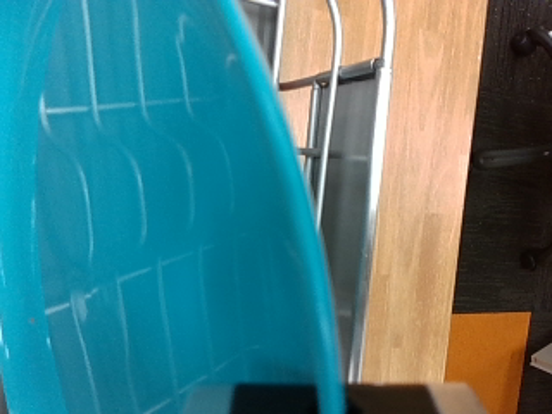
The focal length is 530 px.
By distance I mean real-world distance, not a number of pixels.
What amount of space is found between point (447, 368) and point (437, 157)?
3.910 ft

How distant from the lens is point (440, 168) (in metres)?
0.392

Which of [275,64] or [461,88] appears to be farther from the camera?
[461,88]

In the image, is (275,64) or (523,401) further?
(523,401)

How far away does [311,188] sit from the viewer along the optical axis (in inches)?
10.65

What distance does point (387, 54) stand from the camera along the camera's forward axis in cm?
21.7

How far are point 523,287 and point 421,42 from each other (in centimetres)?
134.8

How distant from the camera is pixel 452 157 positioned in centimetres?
39.6

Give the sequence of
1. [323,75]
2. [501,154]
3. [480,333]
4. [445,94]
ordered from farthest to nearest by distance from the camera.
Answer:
[480,333] → [501,154] → [445,94] → [323,75]

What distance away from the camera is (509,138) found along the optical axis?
1.445 meters

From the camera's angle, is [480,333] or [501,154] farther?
[480,333]

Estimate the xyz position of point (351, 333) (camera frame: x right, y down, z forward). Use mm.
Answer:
(29, 55, 229)

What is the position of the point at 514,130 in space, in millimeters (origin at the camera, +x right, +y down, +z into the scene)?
(628, -207, 1451)

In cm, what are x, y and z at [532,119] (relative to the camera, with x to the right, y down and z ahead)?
(68.7, -24.0, 147.7)

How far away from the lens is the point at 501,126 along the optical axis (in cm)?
142.7

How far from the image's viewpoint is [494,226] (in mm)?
1452

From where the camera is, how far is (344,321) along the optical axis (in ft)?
0.774

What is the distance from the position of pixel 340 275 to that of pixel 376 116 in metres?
0.074

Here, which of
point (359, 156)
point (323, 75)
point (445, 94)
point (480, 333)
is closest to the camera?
point (359, 156)

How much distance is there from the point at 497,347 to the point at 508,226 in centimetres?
34.8

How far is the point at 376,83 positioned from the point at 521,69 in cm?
140.0

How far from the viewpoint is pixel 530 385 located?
160.0cm

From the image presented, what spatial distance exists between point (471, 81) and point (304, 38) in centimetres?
14.3
